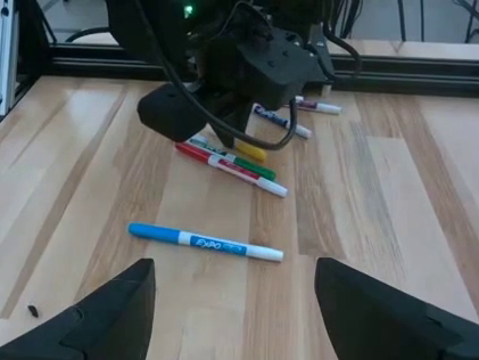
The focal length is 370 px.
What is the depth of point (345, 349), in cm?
8.8
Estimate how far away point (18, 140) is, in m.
0.436
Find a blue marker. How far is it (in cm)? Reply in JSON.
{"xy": [170, 235], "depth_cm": 32.2}
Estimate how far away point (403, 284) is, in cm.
29.6
